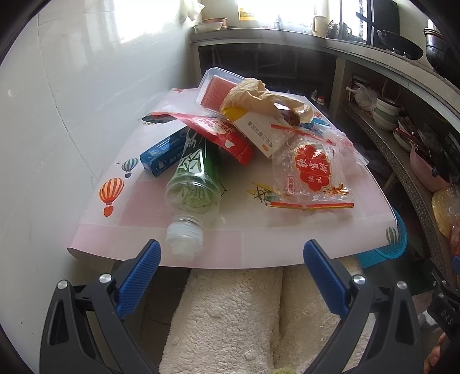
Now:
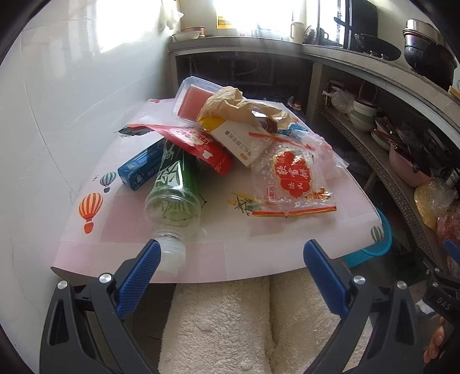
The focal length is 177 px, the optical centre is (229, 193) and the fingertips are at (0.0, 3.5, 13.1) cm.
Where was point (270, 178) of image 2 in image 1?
[290, 170]
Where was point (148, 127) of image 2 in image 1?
[171, 115]
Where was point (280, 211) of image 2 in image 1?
[298, 204]
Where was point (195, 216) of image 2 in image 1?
[214, 203]
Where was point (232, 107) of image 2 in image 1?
[255, 98]
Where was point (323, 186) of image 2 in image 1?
[342, 182]
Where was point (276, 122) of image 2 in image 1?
[299, 115]
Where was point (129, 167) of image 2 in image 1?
[151, 153]
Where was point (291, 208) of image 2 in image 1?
[309, 201]
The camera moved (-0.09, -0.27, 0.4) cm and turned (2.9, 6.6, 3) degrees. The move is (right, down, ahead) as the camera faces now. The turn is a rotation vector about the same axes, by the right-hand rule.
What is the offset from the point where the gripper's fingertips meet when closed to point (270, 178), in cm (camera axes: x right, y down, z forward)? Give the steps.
Match in image 1: (290, 170)
Lens distortion: small
With the camera's turn undone = (290, 170) rotated by (-2.9, -6.6, -3) degrees = (267, 177)
Shift in x = 267 − 270 = -3 px, too small to triangulate
Estimated depth ≈ 24.7 cm
Right of the camera ≈ 5.9 cm
Down from the camera ≈ -2.2 cm
Offset = (right, down, depth) − fingertips = (5.9, -2.2, 24.7) − (0.0, 3.5, 13.1) = (5.9, -5.7, 11.6) cm
Between the fingers? no
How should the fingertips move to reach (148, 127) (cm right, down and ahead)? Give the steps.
Match in image 1: (171, 115)
Lens distortion: too large to triangulate
Estimated depth ≈ 23.0 cm
Right of the camera ≈ -12.1 cm
Down from the camera ≈ -9.9 cm
Offset = (right, down, depth) − fingertips = (-12.1, -9.9, 23.0) − (0.0, 3.5, 13.1) = (-12.1, -13.4, 9.9) cm
Between the fingers? no
